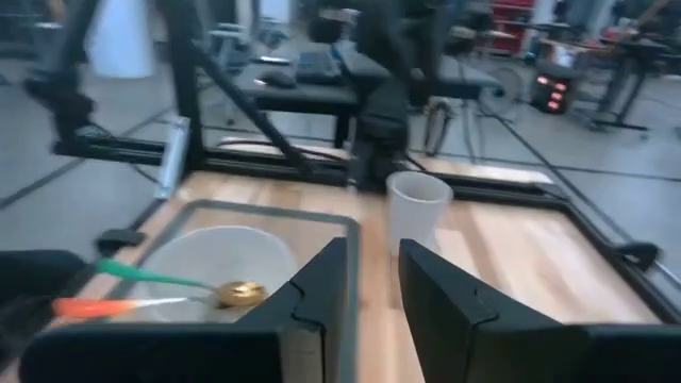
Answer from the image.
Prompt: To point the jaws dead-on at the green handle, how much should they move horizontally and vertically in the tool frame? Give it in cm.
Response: Left: 23.5 cm, down: 12.6 cm.

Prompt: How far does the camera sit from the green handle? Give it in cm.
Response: About 33.0 cm.

